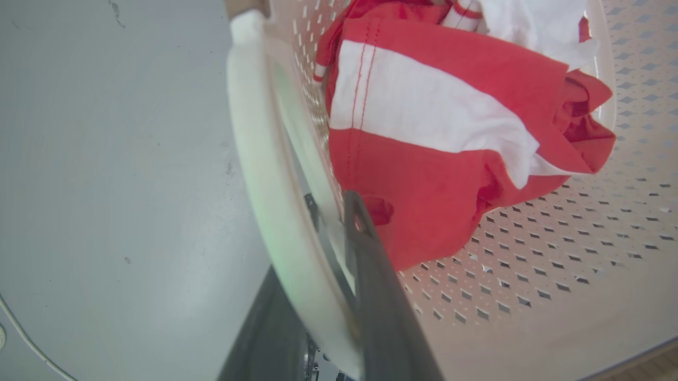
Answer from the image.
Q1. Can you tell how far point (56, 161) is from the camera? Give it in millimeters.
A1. 434 millimeters

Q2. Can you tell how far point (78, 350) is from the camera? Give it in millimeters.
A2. 418 millimeters

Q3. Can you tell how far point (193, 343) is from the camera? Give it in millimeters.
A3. 413 millimeters

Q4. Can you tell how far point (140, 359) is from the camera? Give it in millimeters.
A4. 425 millimeters

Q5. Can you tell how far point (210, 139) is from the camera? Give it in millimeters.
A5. 461 millimeters

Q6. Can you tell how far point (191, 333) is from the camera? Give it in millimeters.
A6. 411 millimeters

